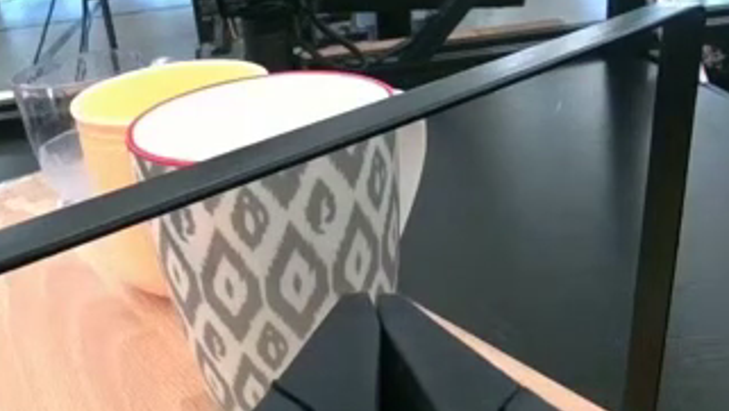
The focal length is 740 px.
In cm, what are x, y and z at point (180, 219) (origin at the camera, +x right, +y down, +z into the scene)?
(-5.3, 0.4, 20.7)

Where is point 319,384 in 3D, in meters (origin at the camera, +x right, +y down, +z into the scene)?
(-0.005, 0.018, 0.075)

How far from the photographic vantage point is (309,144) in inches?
4.79

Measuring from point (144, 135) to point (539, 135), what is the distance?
420 mm

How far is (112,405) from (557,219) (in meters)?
0.296

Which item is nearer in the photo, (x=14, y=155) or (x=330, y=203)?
(x=330, y=203)

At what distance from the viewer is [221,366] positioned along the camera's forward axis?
23.5 cm

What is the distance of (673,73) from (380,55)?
615 mm

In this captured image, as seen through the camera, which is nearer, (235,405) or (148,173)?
(148,173)

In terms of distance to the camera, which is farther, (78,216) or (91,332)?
(91,332)

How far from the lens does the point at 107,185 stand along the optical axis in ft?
0.962

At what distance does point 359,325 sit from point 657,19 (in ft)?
0.402

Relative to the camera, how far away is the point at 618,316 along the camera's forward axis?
0.368m

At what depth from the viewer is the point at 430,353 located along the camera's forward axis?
0.276 ft

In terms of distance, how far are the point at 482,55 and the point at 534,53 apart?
64.5 centimetres

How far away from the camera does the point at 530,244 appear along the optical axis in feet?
1.438

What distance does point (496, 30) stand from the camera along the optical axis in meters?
0.838

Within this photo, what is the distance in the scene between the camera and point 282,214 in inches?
7.88

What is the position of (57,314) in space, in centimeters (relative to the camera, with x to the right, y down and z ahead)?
(-14.0, 5.0, 32.3)

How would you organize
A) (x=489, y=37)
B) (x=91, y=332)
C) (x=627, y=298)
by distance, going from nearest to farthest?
(x=91, y=332) < (x=627, y=298) < (x=489, y=37)

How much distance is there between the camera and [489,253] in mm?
431

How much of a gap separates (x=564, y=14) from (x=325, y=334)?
922 mm

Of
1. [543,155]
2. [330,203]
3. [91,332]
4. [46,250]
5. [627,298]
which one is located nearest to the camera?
[46,250]
